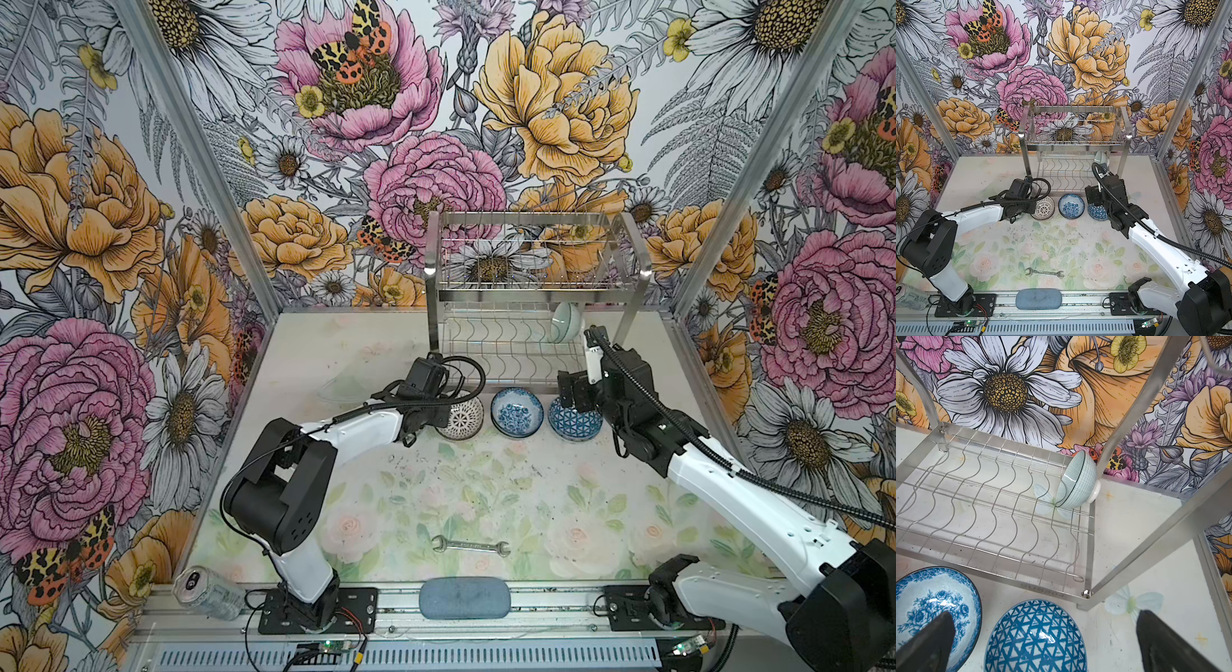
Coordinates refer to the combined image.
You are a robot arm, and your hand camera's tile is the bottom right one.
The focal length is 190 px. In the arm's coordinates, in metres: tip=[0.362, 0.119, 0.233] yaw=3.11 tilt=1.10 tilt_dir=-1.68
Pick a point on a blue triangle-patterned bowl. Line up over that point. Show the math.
Blue triangle-patterned bowl: at (1034, 638)
Spot straight below the gripper: (1024, 643)
Gap right in the picture ≈ 0.012 m
Gap up in the picture ≈ 0.005 m
Picture right, in the arm's axes = (cos(yaw), sin(yaw)) = (cos(3.11), sin(3.11)) = (-1.000, 0.032)
Picture up, in the arm's axes = (-sin(yaw), cos(yaw)) = (-0.032, -1.000)
Move = gap right × picture right + gap up × picture up = 0.012 × (-1.000, 0.032) + 0.005 × (-0.032, -1.000) = (-0.012, -0.005) m
Target = tip + move = (0.362, 0.119) + (-0.012, -0.005) = (0.350, 0.114) m
Length of the move = √((-0.012)² + (-0.005)²) = 0.013 m
Already lined up (within 0.02 m)? 0.013 < 0.02, so yes
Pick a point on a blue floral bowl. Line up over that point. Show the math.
Blue floral bowl: at (921, 612)
Spot straight below the gripper: (1024, 643)
Gap right in the picture ≈ -0.138 m
Gap up in the picture ≈ 0.035 m
Picture right, in the arm's axes = (cos(yaw), sin(yaw)) = (cos(3.11), sin(3.11)) = (-1.000, 0.032)
Picture up, in the arm's axes = (-sin(yaw), cos(yaw)) = (-0.032, -1.000)
Move = gap right × picture right + gap up × picture up = -0.138 × (-1.000, 0.032) + 0.035 × (-0.032, -1.000) = (0.137, -0.039) m
Target = tip + move = (0.362, 0.119) + (0.137, -0.039) = (0.499, 0.080) m
Length of the move = √(0.137² + (-0.039)²) = 0.142 m
Already lined up (within 0.02 m)? 0.142 ≥ 0.02, so no
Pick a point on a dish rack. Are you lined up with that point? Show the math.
Dish rack: at (986, 510)
Spot straight below the gripper: (1024, 643)
Gap right in the picture ≈ -0.090 m
Gap up in the picture ≈ 0.222 m
Picture right, in the arm's axes = (cos(yaw), sin(yaw)) = (cos(3.11), sin(3.11)) = (-1.000, 0.032)
Picture up, in the arm's axes = (-sin(yaw), cos(yaw)) = (-0.032, -1.000)
Move = gap right × picture right + gap up × picture up = -0.090 × (-1.000, 0.032) + 0.222 × (-0.032, -1.000) = (0.083, -0.225) m
Target = tip + move = (0.362, 0.119) + (0.083, -0.225) = (0.445, -0.106) m
Length of the move = √(0.083² + (-0.225)²) = 0.240 m
Lined up (within 0.02 m)? 0.240 ≥ 0.02, so no
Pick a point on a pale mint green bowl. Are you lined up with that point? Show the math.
Pale mint green bowl: at (1078, 482)
Spot straight below the gripper: (1024, 643)
Gap right in the picture ≈ 0.073 m
Gap up in the picture ≈ 0.208 m
Picture right, in the arm's axes = (cos(yaw), sin(yaw)) = (cos(3.11), sin(3.11)) = (-1.000, 0.032)
Picture up, in the arm's axes = (-sin(yaw), cos(yaw)) = (-0.032, -1.000)
Move = gap right × picture right + gap up × picture up = 0.073 × (-1.000, 0.032) + 0.208 × (-0.032, -1.000) = (-0.080, -0.206) m
Target = tip + move = (0.362, 0.119) + (-0.080, -0.206) = (0.282, -0.087) m
Length of the move = √((-0.080)² + (-0.206)²) = 0.221 m
Lined up (within 0.02 m)? 0.221 ≥ 0.02, so no
